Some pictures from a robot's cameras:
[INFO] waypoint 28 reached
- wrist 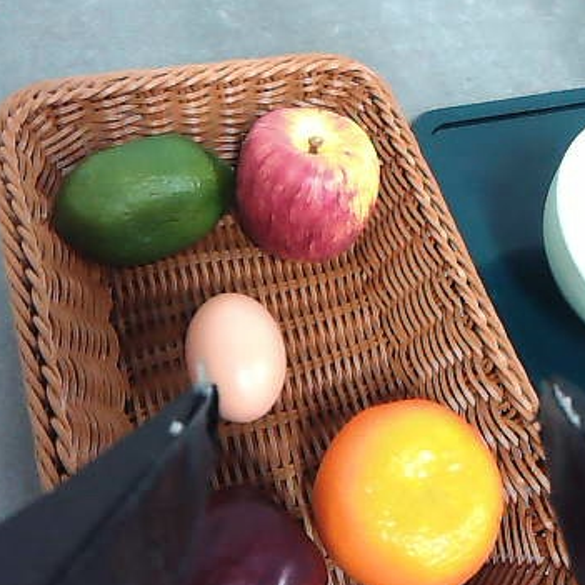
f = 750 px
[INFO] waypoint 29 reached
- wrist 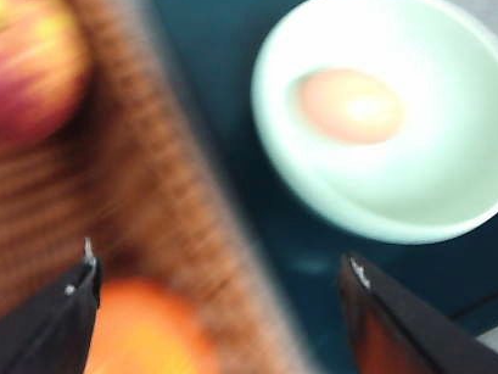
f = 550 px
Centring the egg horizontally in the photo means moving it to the left.
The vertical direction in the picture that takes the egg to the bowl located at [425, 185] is down.
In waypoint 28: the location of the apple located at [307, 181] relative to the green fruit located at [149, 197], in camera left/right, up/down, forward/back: 7 centimeters right, 1 centimeter up and 0 centimeters forward
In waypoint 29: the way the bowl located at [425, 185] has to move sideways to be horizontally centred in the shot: left.
